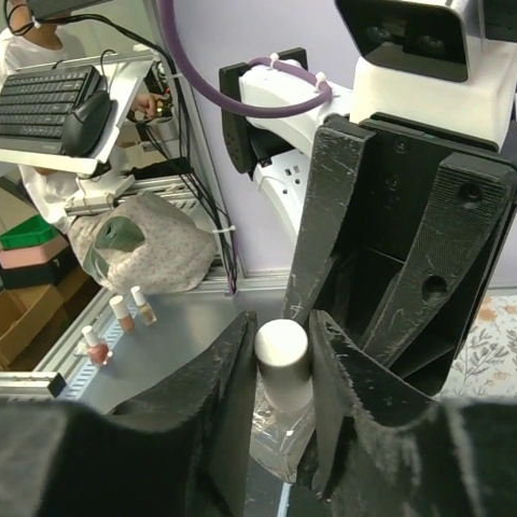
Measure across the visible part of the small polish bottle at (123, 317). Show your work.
Physical size ≈ 7.0 cm
Edge pixels: (114, 296), (130, 332)
Size in the image = √((130 − 114)² + (332 − 296)²) = 39 px
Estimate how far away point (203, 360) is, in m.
0.099
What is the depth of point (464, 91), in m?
0.158
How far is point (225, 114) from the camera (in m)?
0.511
